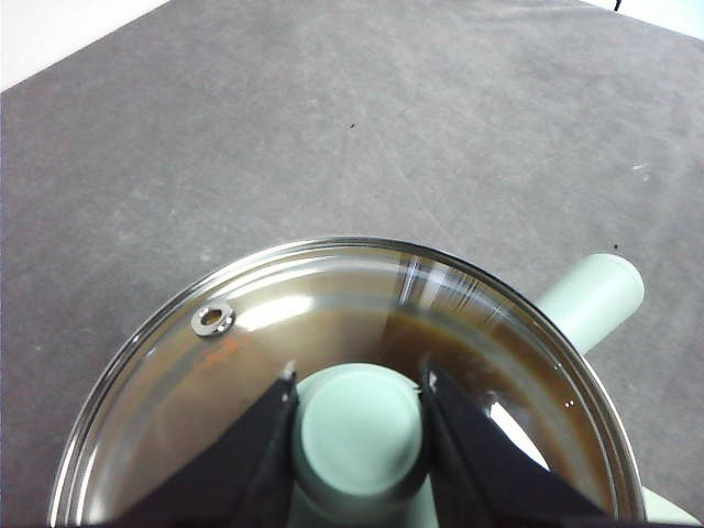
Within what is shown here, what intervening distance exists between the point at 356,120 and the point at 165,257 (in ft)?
0.704

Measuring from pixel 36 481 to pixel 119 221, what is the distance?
0.184 m

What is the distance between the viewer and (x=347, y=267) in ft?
0.592

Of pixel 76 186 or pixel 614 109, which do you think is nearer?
pixel 76 186

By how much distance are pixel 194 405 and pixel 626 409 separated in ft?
0.884

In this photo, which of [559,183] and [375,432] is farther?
[559,183]

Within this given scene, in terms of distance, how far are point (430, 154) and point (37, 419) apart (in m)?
0.344

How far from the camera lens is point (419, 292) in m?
0.178

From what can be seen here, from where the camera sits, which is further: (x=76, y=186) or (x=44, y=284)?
(x=76, y=186)

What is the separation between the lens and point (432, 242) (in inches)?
14.98

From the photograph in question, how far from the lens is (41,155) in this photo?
16.32 inches

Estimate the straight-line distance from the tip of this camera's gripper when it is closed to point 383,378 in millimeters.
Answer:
14

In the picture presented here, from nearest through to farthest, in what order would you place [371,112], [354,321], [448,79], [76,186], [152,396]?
[152,396] → [354,321] → [76,186] → [371,112] → [448,79]

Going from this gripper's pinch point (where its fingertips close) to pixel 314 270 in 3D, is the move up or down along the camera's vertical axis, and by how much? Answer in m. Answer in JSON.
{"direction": "up", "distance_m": 0.028}

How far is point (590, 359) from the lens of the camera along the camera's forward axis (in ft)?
1.079

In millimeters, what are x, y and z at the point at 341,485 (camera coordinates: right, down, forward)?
(-4, 43, 97)

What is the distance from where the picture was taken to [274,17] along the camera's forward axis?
565 millimetres

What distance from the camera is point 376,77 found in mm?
505

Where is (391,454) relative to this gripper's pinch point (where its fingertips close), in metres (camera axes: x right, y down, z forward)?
(0.005, 0.009, -0.023)

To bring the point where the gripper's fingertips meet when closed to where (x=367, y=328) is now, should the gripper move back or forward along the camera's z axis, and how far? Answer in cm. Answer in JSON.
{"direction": "forward", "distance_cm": 5.2}

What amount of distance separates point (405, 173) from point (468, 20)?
10.65 inches

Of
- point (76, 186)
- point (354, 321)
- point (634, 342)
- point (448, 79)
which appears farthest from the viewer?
point (448, 79)

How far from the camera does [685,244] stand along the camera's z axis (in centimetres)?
39.1

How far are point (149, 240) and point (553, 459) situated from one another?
1.024ft

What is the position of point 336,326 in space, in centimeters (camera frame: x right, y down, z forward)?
(-0.8, 2.2, 17.4)

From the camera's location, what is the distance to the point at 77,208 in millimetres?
382

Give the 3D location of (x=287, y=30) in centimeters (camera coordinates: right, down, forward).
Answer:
(-7.9, -25.7, 55.0)
